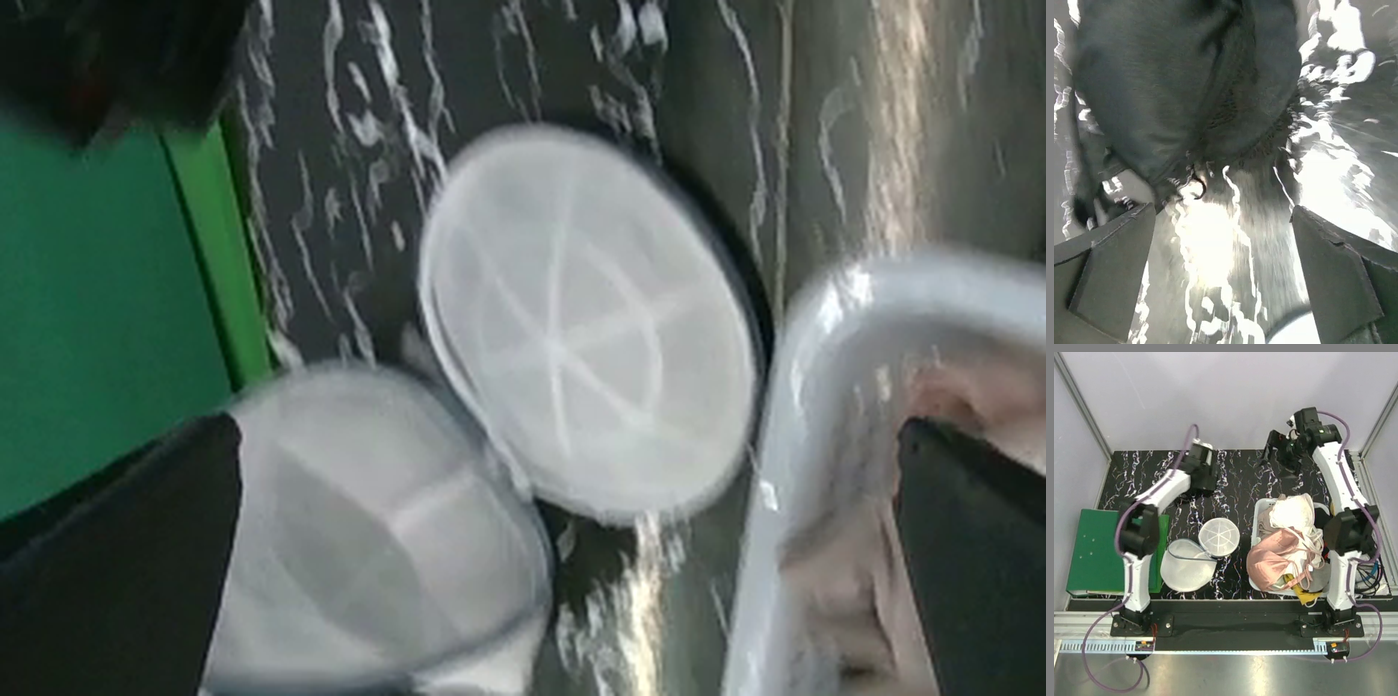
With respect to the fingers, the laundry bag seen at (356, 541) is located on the left.
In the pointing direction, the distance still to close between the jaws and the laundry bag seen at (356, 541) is 18.6 cm.
